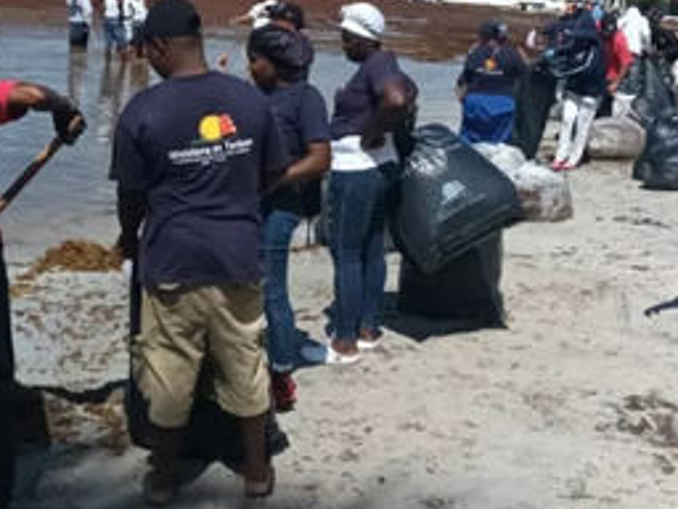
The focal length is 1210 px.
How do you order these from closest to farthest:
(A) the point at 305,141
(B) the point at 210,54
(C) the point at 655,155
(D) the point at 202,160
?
(D) the point at 202,160
(A) the point at 305,141
(C) the point at 655,155
(B) the point at 210,54

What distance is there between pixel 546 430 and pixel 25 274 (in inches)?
146

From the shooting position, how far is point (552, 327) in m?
6.54

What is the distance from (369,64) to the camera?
216 inches

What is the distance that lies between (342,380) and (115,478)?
55.2 inches

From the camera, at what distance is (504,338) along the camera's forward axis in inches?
248

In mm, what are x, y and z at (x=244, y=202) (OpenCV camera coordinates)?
(-303, -167, 3892)

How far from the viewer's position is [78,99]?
17.1 metres

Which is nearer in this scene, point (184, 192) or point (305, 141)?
point (184, 192)

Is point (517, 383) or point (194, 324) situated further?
point (517, 383)

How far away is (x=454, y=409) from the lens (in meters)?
5.24

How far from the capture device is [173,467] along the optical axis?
13.8ft

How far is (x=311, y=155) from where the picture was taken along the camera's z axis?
4558mm

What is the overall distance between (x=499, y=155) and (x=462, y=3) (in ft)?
223

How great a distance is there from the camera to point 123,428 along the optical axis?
191 inches

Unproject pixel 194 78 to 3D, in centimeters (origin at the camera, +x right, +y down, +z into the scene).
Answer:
(-46, -56, 384)

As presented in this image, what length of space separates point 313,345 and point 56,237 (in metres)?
3.44

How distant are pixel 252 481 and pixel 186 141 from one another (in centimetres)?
125

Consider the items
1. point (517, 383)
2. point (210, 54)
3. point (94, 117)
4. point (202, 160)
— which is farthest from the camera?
point (210, 54)

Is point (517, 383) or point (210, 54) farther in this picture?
point (210, 54)

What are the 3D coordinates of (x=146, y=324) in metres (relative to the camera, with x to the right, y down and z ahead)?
(-0.64, 0.23, 4.05)

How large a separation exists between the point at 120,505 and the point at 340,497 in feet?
2.51

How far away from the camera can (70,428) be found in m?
4.84
